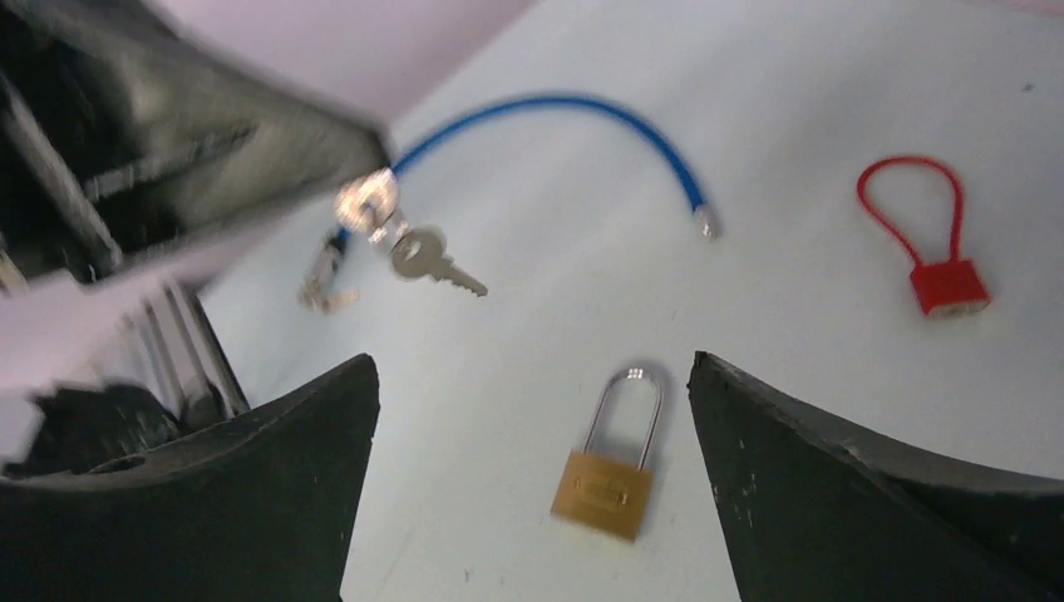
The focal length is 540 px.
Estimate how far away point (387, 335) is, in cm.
49.5
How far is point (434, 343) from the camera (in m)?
0.471
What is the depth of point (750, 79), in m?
0.498
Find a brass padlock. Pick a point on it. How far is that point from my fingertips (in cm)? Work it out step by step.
Where the fingertips would meet: at (534, 365), depth ≈ 14.9 cm
Brass padlock: at (604, 488), depth ≈ 34.5 cm
Ahead = object depth - fingertip depth = 34.5 - 14.9 = 19.6 cm
Right of the fingertips ≈ 4.4 cm
Down from the fingertips ≈ 10.2 cm
Straight-line distance = sqrt(ahead^2 + right^2 + down^2) = sqrt(19.6^2 + 4.4^2 + 10.2^2) = 22.5 cm
